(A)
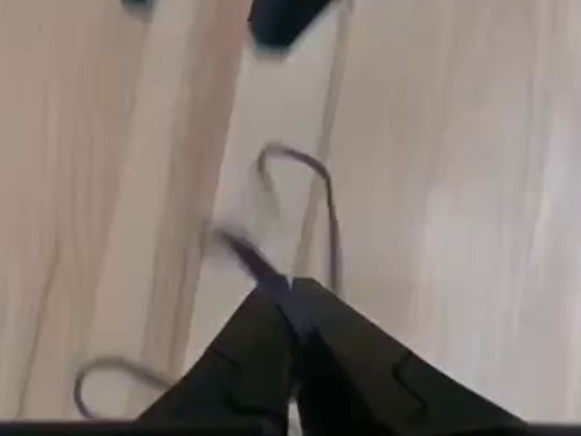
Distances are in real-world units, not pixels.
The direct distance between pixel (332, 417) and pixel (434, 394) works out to 1.7 centimetres.
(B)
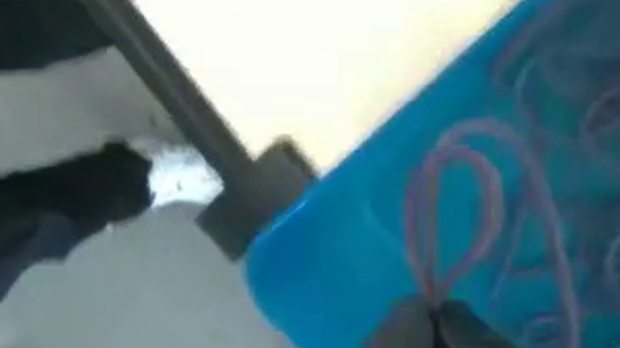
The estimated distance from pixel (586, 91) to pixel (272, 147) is 11.2 centimetres.
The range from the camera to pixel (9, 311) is 168.2 centimetres.
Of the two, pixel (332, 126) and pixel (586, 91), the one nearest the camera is pixel (586, 91).
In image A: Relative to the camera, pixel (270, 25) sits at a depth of 7.5 centimetres.
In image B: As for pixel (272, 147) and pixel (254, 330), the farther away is pixel (254, 330).
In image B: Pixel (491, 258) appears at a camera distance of 22.9 centimetres.
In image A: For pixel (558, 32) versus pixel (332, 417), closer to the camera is pixel (332, 417).
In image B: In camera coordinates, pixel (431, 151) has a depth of 22.6 centimetres.
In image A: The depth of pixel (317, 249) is 26.1 centimetres.
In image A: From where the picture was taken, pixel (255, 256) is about 26.2 centimetres away.
